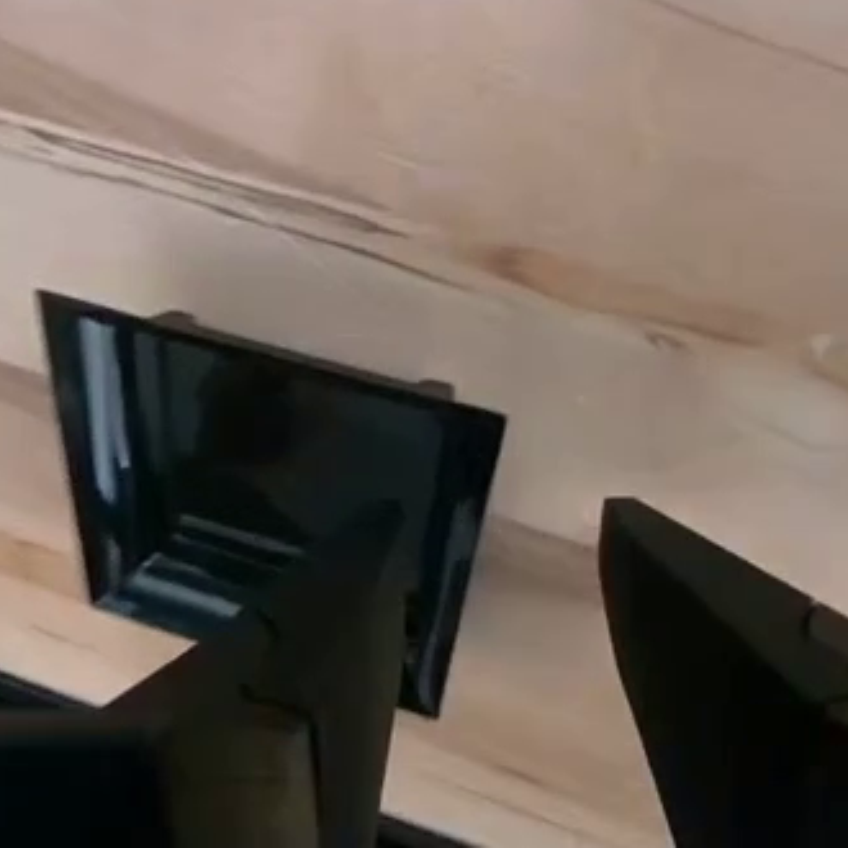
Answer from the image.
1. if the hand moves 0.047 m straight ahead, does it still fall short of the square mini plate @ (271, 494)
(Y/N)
N.
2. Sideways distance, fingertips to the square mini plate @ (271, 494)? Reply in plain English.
0.035 m to the left, more or less.
